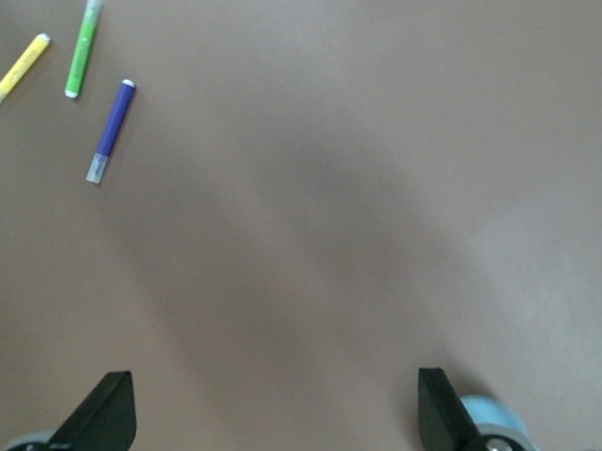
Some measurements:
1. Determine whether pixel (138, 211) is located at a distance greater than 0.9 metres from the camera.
no
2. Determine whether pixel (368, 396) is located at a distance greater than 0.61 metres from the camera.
no
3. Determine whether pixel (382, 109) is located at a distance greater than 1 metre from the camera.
no
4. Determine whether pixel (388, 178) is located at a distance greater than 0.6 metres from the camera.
no
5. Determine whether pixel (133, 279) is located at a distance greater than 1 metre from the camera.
no
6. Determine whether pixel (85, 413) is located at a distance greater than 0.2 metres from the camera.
no
